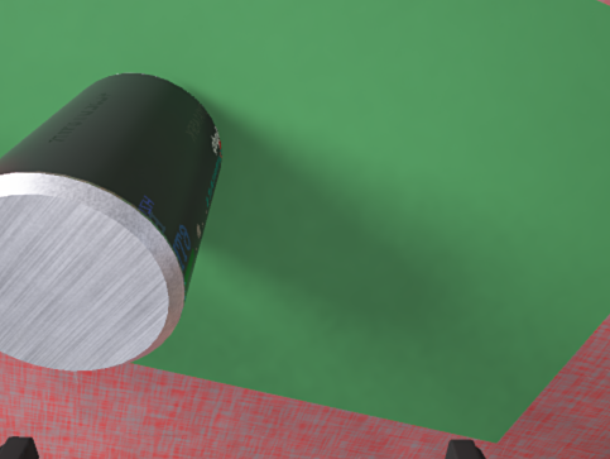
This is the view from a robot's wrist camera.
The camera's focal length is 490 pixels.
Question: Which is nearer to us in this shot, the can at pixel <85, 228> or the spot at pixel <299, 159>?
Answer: the can at pixel <85, 228>

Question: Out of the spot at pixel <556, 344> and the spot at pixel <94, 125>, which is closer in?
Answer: the spot at pixel <94, 125>

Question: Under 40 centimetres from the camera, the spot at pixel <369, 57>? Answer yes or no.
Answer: yes

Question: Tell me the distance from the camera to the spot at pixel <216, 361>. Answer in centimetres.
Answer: 31.7 centimetres

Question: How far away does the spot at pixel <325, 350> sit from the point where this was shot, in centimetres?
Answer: 31.5 centimetres

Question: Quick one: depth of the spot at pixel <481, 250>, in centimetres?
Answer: 27.7 centimetres

